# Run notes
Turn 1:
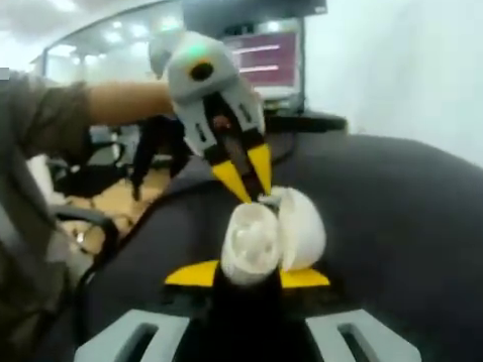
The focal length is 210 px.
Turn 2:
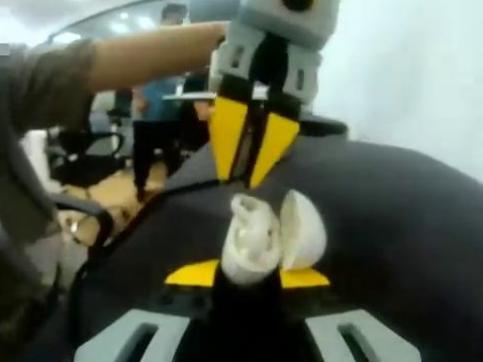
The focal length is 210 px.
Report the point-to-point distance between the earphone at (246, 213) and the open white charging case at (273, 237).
18 millimetres
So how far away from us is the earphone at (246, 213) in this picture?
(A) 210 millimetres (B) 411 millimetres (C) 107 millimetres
C
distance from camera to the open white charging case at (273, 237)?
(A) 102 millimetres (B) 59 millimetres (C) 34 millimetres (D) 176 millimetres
A
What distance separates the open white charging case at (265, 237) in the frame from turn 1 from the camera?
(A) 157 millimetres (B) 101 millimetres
B
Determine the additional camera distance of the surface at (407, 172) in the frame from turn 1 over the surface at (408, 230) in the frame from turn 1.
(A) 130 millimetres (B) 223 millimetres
A
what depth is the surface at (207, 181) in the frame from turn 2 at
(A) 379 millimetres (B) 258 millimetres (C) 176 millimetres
B
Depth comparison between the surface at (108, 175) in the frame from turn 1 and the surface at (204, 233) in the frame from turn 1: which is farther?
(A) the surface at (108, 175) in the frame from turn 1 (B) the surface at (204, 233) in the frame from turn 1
A
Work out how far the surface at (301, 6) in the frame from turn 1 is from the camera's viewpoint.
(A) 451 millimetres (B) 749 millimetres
A
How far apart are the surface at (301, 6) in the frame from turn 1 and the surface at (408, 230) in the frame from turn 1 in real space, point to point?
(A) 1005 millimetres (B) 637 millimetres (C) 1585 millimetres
B
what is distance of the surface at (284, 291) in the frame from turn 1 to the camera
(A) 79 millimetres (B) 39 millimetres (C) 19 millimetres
A
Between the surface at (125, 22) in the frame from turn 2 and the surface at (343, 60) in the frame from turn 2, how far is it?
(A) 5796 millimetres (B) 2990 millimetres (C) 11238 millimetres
B
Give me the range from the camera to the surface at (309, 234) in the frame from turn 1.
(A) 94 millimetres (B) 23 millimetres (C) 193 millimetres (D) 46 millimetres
A
